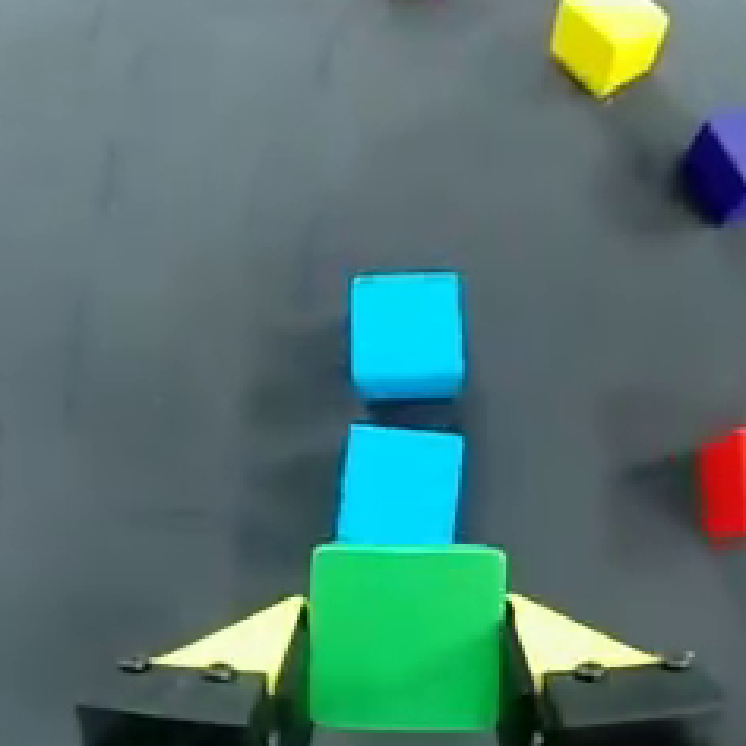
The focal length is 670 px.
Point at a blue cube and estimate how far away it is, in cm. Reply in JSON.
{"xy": [406, 311], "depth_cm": 18.7}
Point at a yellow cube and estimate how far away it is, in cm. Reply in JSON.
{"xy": [608, 39], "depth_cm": 21.4}
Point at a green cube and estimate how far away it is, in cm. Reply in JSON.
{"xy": [406, 617], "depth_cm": 9.8}
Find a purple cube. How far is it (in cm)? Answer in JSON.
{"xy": [741, 165], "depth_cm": 19.5}
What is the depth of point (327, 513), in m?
0.201
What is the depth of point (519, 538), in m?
0.196
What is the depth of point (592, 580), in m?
0.190
